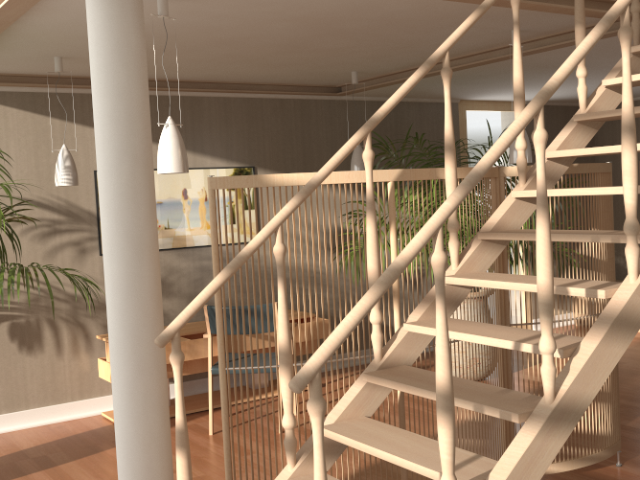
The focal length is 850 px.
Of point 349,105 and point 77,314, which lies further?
point 349,105

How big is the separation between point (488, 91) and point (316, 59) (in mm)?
2290

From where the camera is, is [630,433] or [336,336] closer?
[336,336]

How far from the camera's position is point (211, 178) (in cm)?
344

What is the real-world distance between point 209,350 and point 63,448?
43.3 inches

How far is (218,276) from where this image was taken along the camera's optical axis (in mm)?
3026

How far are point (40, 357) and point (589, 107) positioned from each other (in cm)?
425

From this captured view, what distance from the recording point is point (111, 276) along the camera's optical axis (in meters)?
3.14

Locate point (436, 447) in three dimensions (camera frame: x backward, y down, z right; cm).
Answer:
(-286, 71, 40)

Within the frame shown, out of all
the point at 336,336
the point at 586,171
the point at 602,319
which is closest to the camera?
the point at 336,336

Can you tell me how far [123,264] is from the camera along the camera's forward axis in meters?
3.12

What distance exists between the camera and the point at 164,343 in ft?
9.56

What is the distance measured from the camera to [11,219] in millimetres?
5571

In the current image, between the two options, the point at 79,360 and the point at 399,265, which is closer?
the point at 399,265

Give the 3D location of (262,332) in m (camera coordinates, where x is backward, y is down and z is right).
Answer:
(-3.47, 0.38, -0.23)

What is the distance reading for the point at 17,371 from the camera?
20.2 feet

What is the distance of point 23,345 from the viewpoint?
6.19m

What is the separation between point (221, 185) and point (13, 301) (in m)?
3.29

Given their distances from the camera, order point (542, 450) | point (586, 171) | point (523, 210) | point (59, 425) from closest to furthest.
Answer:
point (542, 450) → point (523, 210) → point (586, 171) → point (59, 425)

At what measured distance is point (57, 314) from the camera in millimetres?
6301

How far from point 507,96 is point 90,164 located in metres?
3.95

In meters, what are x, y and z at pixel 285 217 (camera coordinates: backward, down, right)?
(-3.15, -0.08, -0.12)

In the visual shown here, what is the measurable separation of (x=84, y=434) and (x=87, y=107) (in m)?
2.35
